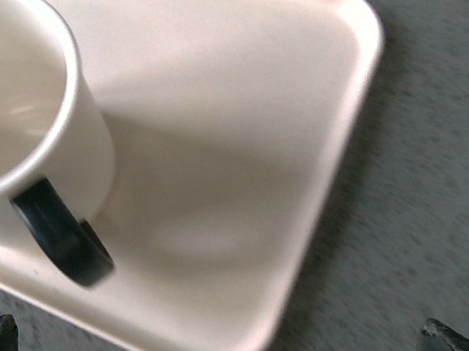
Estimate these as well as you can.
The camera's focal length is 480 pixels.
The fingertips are 13.0 cm off the table.
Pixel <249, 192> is 0.0 cm above the table.
